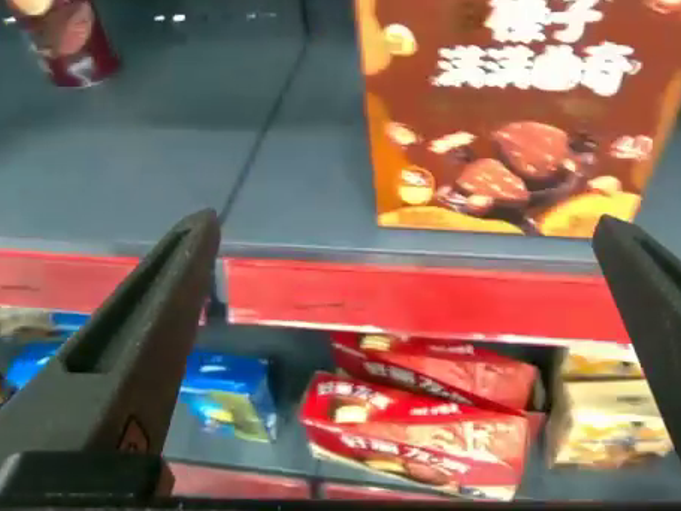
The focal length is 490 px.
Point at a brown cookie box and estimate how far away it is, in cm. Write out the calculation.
Position in the image: (565, 124)
Endpoints: (368, 104), (678, 104)
Size in the image = 678 - 368 = 310 px
Physical size ≈ 14.1 cm
Distance = focal length × physical size / size in the image = 490 × 14.1 / 310 = 22.3 cm
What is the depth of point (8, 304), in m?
0.32
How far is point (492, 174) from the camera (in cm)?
26.0
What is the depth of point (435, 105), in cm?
23.3
